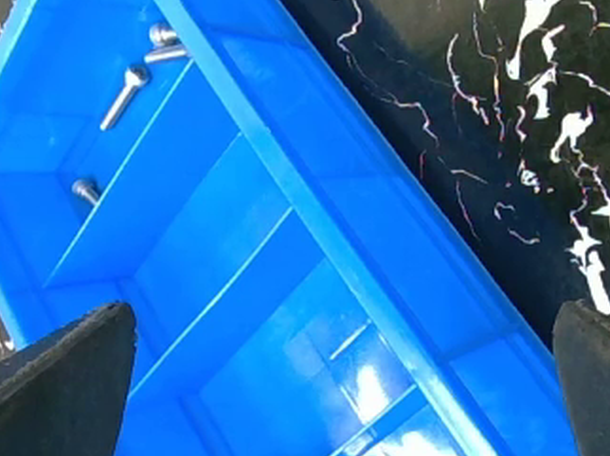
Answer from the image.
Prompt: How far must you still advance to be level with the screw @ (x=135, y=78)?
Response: roughly 24.6 centimeters

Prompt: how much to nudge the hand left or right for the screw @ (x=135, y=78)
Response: left 11.7 centimeters

